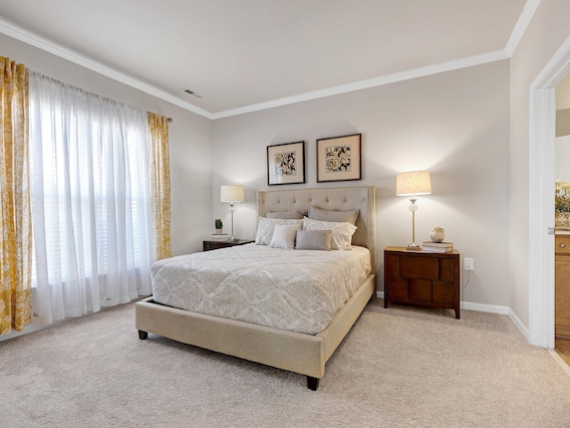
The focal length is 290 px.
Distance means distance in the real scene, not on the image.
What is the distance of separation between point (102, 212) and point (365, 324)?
3068mm

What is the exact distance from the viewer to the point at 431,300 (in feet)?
10.2

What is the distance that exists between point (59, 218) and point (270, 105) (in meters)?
3.13

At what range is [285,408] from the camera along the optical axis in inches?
65.3

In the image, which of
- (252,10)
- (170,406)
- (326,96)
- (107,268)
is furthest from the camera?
(326,96)

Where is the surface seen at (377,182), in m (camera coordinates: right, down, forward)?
(1.19, -0.41, 3.78)

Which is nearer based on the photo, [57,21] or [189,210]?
[57,21]

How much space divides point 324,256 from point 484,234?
1906 mm

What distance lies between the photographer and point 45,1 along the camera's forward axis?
217 cm

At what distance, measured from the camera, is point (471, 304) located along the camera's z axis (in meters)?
3.34

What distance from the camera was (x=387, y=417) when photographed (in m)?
1.60

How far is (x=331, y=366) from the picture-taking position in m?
2.10

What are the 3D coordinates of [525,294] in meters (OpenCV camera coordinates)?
(2.11, 0.71, 2.65)

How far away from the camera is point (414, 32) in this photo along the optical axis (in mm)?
2769

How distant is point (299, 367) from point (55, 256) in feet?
8.32

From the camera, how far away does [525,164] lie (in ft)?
8.67

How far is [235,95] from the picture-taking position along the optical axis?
4.18 meters

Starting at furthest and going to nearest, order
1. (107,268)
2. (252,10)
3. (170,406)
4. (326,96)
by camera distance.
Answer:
(326,96), (107,268), (252,10), (170,406)

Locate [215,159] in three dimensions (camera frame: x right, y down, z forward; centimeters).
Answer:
(-122, -95, 496)

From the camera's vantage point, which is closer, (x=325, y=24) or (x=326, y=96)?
(x=325, y=24)

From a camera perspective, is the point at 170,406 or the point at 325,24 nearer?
the point at 170,406

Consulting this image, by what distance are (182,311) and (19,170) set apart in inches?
75.0

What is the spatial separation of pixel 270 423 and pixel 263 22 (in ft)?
9.79
